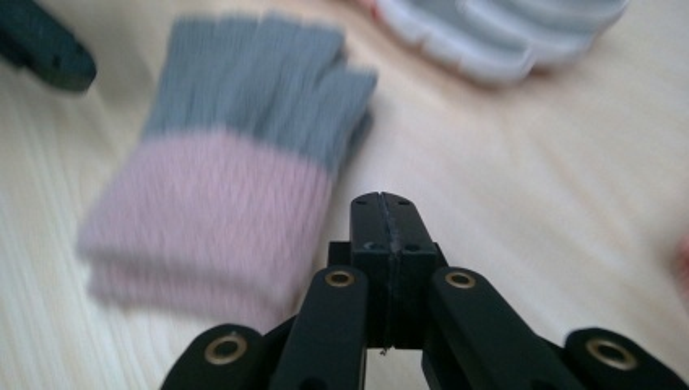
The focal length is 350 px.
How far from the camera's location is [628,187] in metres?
0.165

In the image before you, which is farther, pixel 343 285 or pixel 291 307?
pixel 291 307

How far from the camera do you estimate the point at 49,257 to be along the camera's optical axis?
0.154 m

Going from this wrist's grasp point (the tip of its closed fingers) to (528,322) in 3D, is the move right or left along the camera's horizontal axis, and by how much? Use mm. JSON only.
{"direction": "right", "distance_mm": 65}

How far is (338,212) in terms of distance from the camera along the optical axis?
6.37 inches

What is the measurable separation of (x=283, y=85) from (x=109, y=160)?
0.095 m

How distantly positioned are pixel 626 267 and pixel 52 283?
24.4 cm

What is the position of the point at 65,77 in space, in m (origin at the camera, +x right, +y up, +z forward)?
(-0.116, 0.049, 0.147)

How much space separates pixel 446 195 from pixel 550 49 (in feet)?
0.297

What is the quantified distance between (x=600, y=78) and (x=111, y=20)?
295 mm

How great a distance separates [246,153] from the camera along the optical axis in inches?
6.20

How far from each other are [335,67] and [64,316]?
6.62 inches

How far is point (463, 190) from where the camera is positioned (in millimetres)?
165

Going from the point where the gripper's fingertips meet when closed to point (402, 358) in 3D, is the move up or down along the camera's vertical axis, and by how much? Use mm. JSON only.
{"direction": "down", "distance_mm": 55}

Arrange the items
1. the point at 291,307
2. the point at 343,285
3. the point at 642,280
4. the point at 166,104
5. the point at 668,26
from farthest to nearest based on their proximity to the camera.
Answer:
1. the point at 668,26
2. the point at 166,104
3. the point at 642,280
4. the point at 291,307
5. the point at 343,285

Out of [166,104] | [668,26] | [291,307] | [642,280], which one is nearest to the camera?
[291,307]

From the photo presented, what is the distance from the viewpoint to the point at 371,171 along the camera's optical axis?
170 millimetres

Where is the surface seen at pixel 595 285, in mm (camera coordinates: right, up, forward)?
(105, -38, 146)

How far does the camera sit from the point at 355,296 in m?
0.064

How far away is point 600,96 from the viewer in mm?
189

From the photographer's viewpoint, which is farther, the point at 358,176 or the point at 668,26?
the point at 668,26

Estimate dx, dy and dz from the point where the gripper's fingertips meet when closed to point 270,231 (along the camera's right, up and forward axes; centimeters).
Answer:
(-3.8, -0.8, 2.9)

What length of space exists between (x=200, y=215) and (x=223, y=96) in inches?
2.53

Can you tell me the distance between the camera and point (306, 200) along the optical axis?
0.491 feet

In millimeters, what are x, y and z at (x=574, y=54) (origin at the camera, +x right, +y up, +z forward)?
(114, 70, 174)

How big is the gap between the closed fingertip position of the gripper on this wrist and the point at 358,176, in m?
0.059

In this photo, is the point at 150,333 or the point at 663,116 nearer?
the point at 150,333
